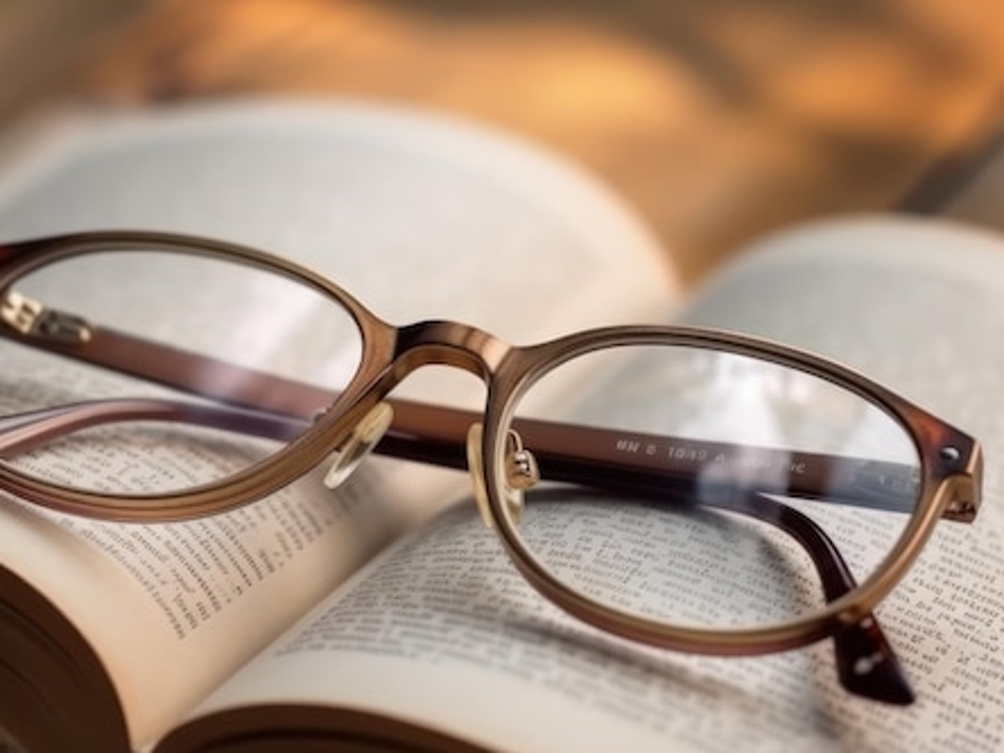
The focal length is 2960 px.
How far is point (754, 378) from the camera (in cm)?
40.3
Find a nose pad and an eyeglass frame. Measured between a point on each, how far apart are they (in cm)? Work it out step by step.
Nose pad: at (514, 475), depth ≈ 37.3 cm
Eyeglass frame: at (419, 430), depth ≈ 39.2 cm
Offset across the image ≈ 1.3 cm
Depth offset = 39.2 - 37.3 = 1.9 cm
Distance = sqrt(offset across the image^2 + depth offset^2) = sqrt(1.3^2 + 1.9^2) = 2.3 cm
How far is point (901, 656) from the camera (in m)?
0.351
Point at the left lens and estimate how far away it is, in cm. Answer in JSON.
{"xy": [711, 487], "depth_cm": 37.3}
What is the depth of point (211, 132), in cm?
48.7
